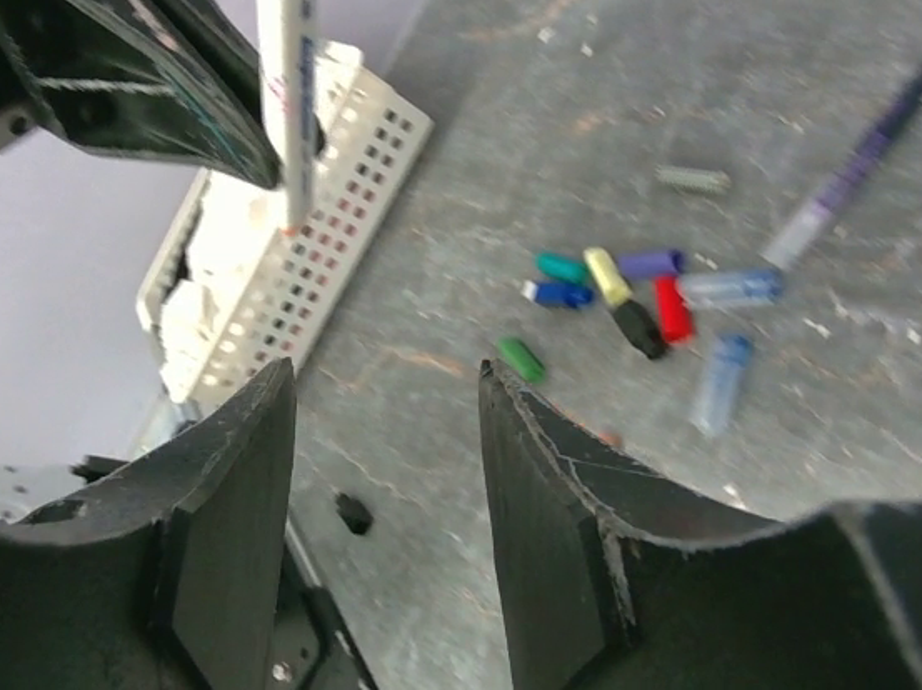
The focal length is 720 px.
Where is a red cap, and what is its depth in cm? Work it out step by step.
Location: (676, 319)
Edges: (665, 277), (680, 340)
Size in the image = sqrt((680 - 665)^2 + (340 - 277)^2) = 65 px
Real size: about 3.2 cm
Distance from the camera = focal length * real size / size in the image = 720 * 3.2 / 65 = 35.4 cm
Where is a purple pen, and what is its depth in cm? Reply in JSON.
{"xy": [832, 197], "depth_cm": 29.9}
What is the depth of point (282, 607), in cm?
47.9
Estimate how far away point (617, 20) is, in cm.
44.2
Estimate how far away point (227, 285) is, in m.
0.548
